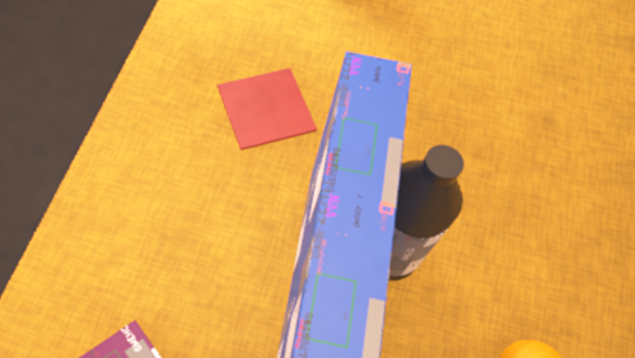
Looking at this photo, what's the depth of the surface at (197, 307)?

Approximately 59.0 centimeters.

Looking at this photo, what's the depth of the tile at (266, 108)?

Approximately 70.9 centimeters.

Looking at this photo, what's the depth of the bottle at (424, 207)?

Approximately 51.4 centimeters.

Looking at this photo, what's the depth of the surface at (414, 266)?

Approximately 61.0 centimeters.

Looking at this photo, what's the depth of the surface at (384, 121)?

Approximately 47.8 centimeters.

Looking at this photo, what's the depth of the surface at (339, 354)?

Approximately 38.6 centimeters.

